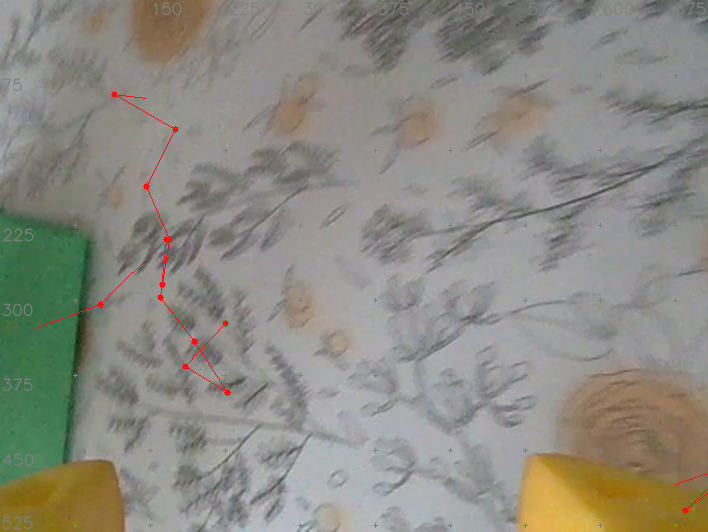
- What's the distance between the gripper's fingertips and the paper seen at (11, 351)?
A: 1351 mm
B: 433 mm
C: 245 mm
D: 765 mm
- C
